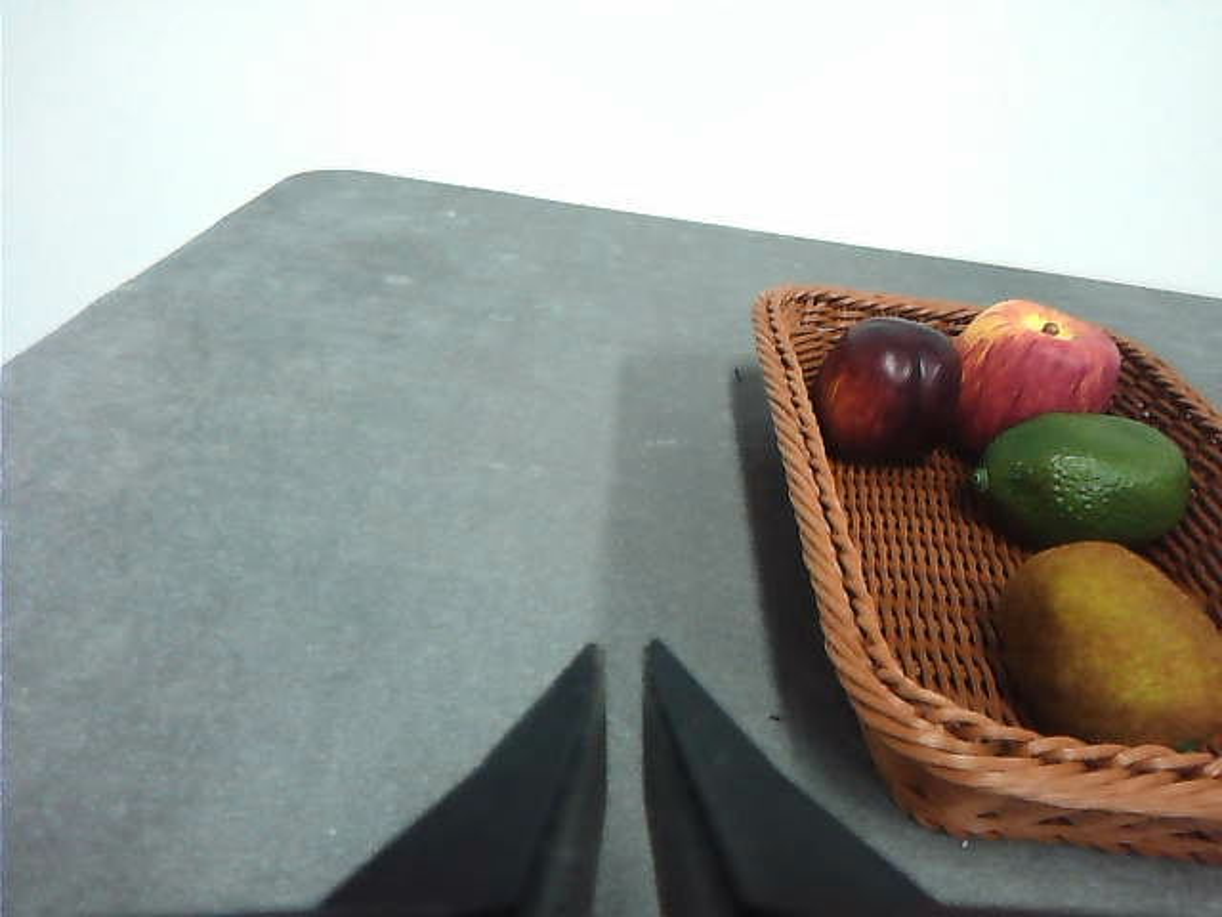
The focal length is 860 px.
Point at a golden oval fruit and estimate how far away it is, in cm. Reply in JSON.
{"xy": [1112, 640], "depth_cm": 24.8}
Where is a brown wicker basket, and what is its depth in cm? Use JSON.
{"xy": [900, 717], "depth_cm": 20.0}
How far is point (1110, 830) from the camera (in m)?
0.238
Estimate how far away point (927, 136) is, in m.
0.672
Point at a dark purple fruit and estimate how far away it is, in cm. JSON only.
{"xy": [886, 388], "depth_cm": 36.4}
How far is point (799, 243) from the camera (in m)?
0.704
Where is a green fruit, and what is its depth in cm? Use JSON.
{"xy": [1083, 476], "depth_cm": 32.9}
